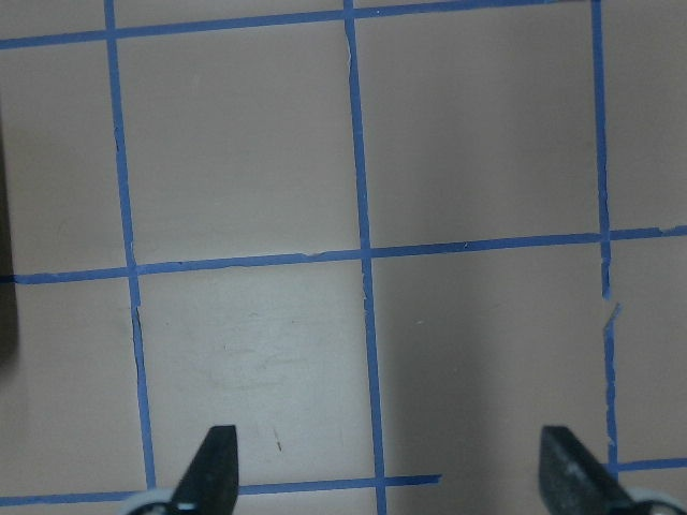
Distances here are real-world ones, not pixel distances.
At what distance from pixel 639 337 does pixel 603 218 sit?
0.128 metres

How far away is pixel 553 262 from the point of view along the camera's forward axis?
0.504 meters

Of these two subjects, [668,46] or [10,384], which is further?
[10,384]

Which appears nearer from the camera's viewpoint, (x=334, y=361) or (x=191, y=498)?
(x=191, y=498)

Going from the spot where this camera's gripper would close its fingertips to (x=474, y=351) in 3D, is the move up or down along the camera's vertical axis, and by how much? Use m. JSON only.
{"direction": "down", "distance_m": 0.039}

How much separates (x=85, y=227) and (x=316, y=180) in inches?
9.64

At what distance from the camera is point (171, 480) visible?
52.7 cm

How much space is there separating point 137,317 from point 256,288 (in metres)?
0.128

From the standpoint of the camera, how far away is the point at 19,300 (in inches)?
20.47

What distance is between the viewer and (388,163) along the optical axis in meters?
0.504

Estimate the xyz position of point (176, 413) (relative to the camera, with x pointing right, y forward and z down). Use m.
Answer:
(-0.181, 0.523, 0.166)

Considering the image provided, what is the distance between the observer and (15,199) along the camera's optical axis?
0.514m

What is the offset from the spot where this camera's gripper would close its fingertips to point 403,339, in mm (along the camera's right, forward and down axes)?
(45, 352, 27)

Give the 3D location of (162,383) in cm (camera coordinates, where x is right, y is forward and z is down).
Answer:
(-19.5, 52.1, 13.3)

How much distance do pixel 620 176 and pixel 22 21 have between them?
628 mm

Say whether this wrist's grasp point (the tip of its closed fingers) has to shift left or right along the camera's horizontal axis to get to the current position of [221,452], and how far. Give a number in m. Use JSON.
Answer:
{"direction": "left", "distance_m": 0.045}

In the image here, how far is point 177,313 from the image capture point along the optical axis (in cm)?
51.7

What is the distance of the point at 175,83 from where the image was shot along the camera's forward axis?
504 millimetres

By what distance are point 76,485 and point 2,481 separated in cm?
8.1

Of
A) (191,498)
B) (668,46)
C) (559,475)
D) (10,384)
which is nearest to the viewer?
(191,498)

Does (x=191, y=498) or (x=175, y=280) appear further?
(x=175, y=280)

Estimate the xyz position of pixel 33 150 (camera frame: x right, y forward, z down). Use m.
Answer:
(-0.325, 0.511, -0.110)

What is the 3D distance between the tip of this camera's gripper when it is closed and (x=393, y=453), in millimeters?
389

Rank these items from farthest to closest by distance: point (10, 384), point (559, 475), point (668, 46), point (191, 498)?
1. point (10, 384)
2. point (668, 46)
3. point (559, 475)
4. point (191, 498)

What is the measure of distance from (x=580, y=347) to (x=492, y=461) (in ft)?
0.492

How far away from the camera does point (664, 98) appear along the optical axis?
49.2 cm

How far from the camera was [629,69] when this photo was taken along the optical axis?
19.36 inches
